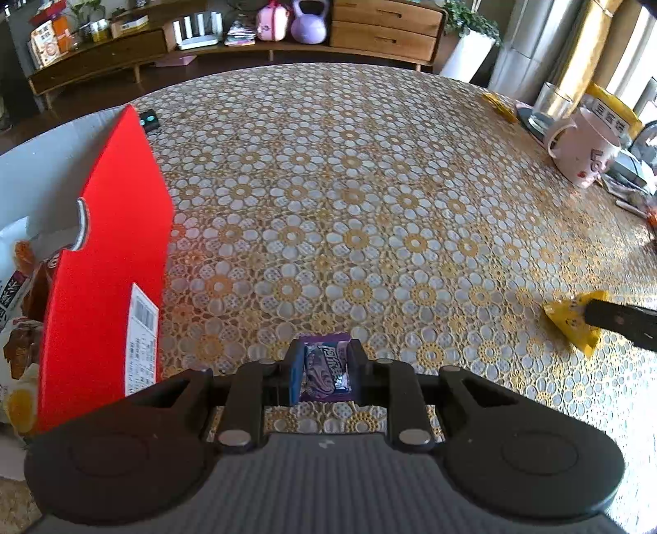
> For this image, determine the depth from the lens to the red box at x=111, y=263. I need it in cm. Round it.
Looks like 13 cm.
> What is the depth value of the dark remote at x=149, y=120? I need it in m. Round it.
Depth: 0.29 m.
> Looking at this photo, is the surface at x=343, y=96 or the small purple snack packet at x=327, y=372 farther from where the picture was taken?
The more distant is the surface at x=343, y=96.
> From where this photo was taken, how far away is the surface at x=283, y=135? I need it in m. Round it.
I'd say 0.30 m.
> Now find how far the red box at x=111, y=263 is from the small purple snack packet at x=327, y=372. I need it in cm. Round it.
About 12 cm.
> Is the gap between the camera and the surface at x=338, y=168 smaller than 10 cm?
Nope
